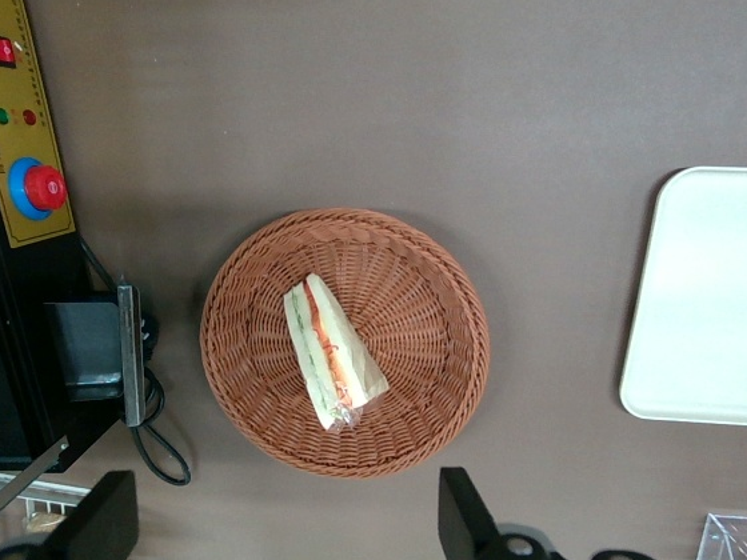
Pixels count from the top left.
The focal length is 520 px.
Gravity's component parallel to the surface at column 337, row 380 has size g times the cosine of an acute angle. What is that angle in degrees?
49

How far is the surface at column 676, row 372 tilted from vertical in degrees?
89

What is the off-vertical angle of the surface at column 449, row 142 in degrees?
90

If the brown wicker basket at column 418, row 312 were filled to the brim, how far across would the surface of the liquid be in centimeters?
27.4

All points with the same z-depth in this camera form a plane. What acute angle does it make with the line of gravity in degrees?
74

